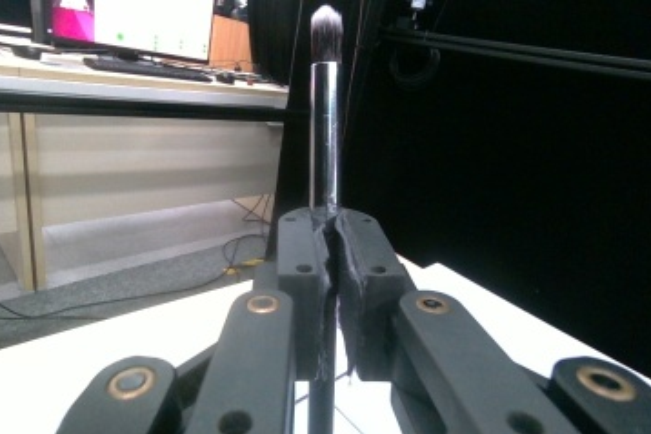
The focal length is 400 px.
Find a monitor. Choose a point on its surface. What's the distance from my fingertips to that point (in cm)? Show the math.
Where the fingertips would meet: at (321, 244), depth ~ 11.4 cm
Monitor: at (155, 28), depth ~ 152.5 cm
Forward = object depth - fingertip depth = 152.5 - 11.4 = 141.1 cm
Right of the fingertips ~ -52.3 cm
Down from the fingertips ~ -74.7 cm
Straight-line distance = sqrt(forward**2 + right**2 + down**2) = sqrt(141.1**2 + (-52.3)**2 + (-74.7)**2) = 168.0 cm
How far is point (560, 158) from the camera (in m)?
1.031
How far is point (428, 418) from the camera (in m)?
0.066
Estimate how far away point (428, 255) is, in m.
1.364
